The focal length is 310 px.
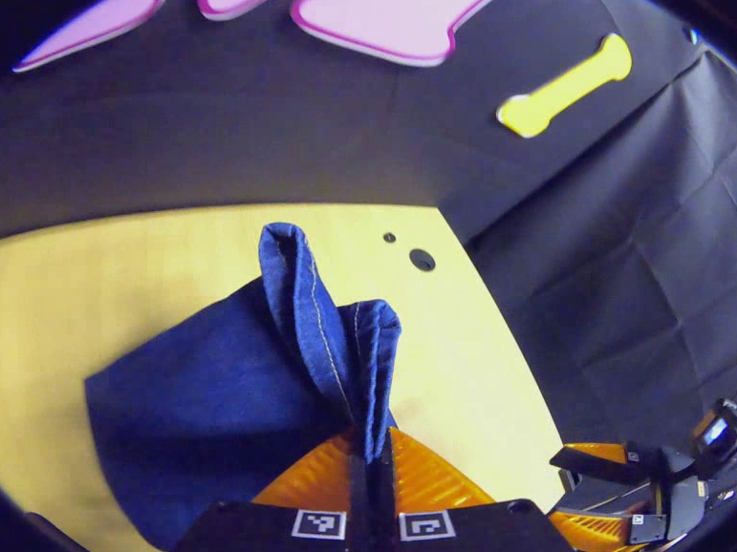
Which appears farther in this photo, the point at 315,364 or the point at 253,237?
the point at 253,237

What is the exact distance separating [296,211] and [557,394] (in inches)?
36.46

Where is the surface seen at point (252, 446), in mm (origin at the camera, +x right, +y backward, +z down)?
(-65, -135, 105)

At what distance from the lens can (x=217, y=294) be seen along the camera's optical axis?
1.121 feet

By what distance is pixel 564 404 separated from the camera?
0.733 m

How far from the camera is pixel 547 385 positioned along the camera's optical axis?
77.6 cm

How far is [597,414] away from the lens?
25.52 inches

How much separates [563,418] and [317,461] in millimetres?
997

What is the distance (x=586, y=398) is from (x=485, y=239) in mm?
646

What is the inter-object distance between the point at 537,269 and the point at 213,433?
2.733 feet

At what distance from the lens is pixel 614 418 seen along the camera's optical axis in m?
0.601

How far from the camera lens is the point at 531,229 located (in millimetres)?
713

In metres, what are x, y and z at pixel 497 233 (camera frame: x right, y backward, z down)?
(0.352, -0.779, -0.137)

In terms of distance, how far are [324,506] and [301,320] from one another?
89 millimetres

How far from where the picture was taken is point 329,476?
82 millimetres

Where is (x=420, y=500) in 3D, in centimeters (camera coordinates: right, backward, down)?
(1.5, -6.6, 7.5)

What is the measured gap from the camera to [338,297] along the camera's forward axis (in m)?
0.425

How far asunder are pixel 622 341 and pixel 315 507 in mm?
940

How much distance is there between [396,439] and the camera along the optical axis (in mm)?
111
